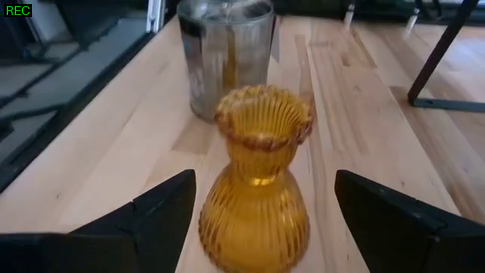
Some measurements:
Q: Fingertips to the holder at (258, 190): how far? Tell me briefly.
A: The distance separating the holder at (258, 190) from the fingertips is 0.4 in.
